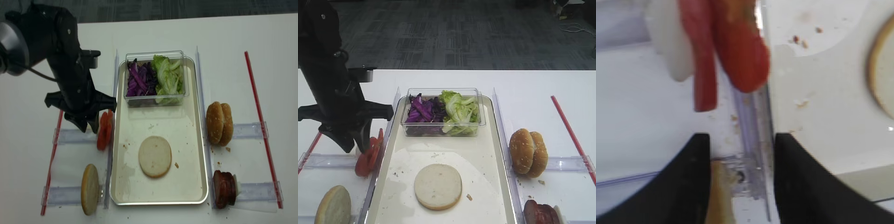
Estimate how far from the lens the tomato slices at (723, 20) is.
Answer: 145 millimeters.
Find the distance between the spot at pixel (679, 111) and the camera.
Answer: 218 millimeters.
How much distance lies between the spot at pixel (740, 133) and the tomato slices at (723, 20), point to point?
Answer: 109 millimeters.
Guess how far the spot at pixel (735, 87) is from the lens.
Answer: 165 millimeters.
